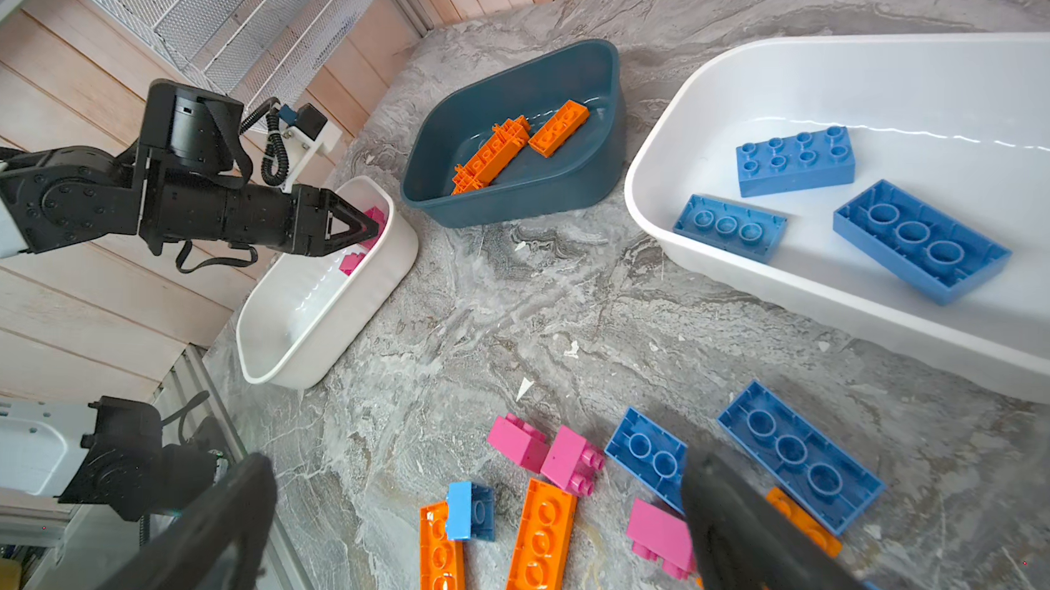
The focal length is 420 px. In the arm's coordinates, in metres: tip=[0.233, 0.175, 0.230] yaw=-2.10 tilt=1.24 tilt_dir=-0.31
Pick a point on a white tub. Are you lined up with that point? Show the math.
White tub: pixel (971, 116)
Where the gripper would land if lowered vertically: (668, 551)
Gap right in the image ≈ 0.227 m
Gap up in the image ≈ 0.183 m
Image right, in the arm's axes = (cos(yaw), sin(yaw)) = (cos(-2.10), sin(-2.10)) = (-0.505, -0.863)
Image up, in the arm's axes = (-sin(yaw), cos(yaw)) = (0.863, -0.505)
Move = gap right × image right + gap up × image up = 0.227 × (-0.505, -0.863) + 0.183 × (0.863, -0.505) = (0.043, -0.288) m
Goal = tip + move = (0.233, 0.175) + (0.043, -0.288) = (0.276, -0.113) m
Length of the move = √(0.043² + (-0.288)²) = 0.291 m
Lined up (within 0.02 m)? 0.291 ≥ 0.02, so no
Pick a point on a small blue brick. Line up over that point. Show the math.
Small blue brick: pixel (642, 447)
Where the gripper would land if lowered vertically: (668, 551)
Gap right in the image ≈ -0.004 m
Gap up in the image ≈ 0.050 m
Image right, in the arm's axes = (cos(yaw), sin(yaw)) = (cos(-2.10), sin(-2.10)) = (-0.505, -0.863)
Image up, in the arm's axes = (-sin(yaw), cos(yaw)) = (0.863, -0.505)
Move = gap right × image right + gap up × image up = -0.004 × (-0.505, -0.863) + 0.050 × (0.863, -0.505) = (0.045, -0.022) m
Goal = tip + move = (0.233, 0.175) + (0.045, -0.022) = (0.278, 0.153) m
Length of the move = √(0.045² + (-0.022)²) = 0.050 m
Lined up before the move (within 0.02 m)? 0.050 ≥ 0.02, so no
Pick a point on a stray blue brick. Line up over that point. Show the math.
Stray blue brick: pixel (942, 256)
Where the gripper would land if lowered vertically: (668, 551)
Gap right in the image ≈ 0.175 m
Gap up in the image ≈ 0.113 m
Image right, in the arm's axes = (cos(yaw), sin(yaw)) = (cos(-2.10), sin(-2.10)) = (-0.505, -0.863)
Image up, in the arm's axes = (-sin(yaw), cos(yaw)) = (0.863, -0.505)
Move = gap right × image right + gap up × image up = 0.175 × (-0.505, -0.863) + 0.113 × (0.863, -0.505) = (0.009, -0.208) m
Goal = tip + move = (0.233, 0.175) + (0.009, -0.208) = (0.242, -0.033) m
Length of the move = √(0.009² + (-0.208)²) = 0.208 m
Lined up before the move (within 0.02 m)? 0.208 ≥ 0.02, so no
